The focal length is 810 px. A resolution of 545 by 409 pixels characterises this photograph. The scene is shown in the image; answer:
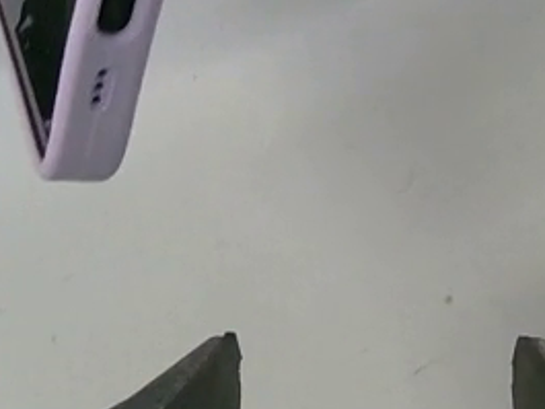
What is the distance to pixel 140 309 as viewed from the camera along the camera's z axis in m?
0.443

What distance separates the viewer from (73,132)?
0.417 ft

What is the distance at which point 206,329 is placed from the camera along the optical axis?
422 mm

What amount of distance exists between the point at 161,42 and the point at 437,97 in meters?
0.188

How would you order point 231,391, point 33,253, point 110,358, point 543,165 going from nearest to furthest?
point 231,391, point 543,165, point 110,358, point 33,253

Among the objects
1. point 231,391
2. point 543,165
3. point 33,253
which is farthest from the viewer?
point 33,253

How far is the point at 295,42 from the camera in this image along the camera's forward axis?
0.485 meters

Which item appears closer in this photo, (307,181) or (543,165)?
(543,165)

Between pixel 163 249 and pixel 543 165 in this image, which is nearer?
pixel 543 165

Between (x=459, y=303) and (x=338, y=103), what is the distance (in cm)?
13.9

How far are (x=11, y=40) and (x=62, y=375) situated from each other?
0.310m

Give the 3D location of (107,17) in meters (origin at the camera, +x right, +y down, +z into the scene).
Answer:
(-0.023, -0.026, 0.119)

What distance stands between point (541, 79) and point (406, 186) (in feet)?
0.300

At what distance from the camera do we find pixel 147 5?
4.77 inches

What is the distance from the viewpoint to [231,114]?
48.0cm

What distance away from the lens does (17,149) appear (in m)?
0.528

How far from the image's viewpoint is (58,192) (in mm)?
501

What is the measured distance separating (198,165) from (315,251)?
0.312 feet

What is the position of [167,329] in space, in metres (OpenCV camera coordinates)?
(-0.054, 0.066, 0.430)

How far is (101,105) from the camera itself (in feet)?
0.416

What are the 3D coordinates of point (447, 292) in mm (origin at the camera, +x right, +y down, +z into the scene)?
(84, 43, 380)

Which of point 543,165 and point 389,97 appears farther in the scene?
point 389,97

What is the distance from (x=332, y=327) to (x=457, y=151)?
0.112 meters
